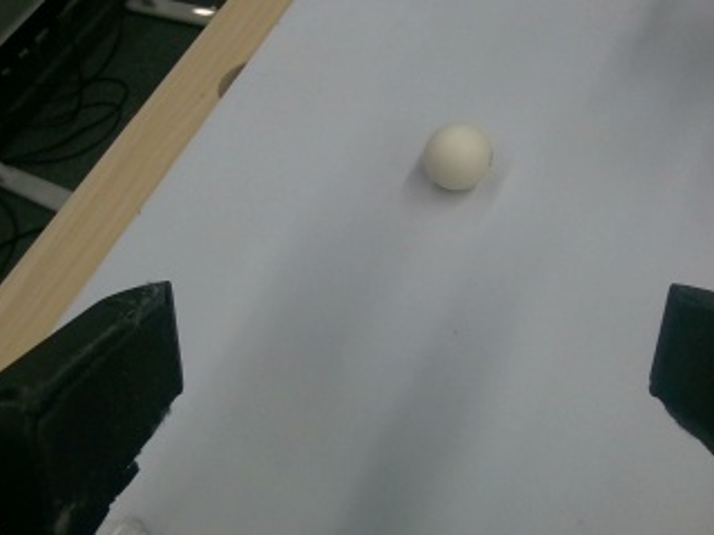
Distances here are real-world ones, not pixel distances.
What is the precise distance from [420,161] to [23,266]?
32.4cm

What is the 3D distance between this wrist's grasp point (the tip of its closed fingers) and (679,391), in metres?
0.054

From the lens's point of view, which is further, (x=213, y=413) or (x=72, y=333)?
(x=213, y=413)

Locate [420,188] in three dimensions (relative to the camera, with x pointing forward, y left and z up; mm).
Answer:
(312, -41, 51)

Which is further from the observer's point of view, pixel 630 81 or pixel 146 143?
pixel 146 143

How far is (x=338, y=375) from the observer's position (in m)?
0.271

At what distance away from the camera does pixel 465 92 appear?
33.9 cm

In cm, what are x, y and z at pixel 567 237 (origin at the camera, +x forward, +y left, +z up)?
(27.3, -12.1, 1.7)

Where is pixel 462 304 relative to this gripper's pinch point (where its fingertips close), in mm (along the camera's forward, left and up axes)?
(159, -46, -14)

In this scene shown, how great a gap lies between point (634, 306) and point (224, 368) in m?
0.232

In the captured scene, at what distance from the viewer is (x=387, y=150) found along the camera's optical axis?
1.094 feet

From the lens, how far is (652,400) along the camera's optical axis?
0.227m

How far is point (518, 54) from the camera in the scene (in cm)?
34.2

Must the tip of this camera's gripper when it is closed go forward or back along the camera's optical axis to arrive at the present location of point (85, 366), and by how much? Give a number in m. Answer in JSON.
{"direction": "back", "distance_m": 0.049}

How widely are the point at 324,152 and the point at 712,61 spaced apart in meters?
0.260

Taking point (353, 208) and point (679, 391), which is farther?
point (353, 208)

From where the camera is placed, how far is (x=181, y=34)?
157.1 cm

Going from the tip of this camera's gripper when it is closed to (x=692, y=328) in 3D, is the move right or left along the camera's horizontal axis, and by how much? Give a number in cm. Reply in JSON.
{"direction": "right", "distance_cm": 4.1}

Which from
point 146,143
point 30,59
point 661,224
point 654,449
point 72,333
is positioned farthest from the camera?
point 30,59

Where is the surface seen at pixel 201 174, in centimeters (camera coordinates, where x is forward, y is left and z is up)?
(36.5, 11.6, 6.9)

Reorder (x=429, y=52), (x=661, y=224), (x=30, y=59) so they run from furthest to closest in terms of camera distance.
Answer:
(x=30, y=59) > (x=429, y=52) > (x=661, y=224)

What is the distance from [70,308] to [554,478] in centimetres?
31.7

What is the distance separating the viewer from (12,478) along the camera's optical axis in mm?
55

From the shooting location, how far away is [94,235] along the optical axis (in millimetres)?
387

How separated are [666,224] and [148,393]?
0.281 m

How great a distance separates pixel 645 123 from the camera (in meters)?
0.293

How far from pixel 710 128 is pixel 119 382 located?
0.340m
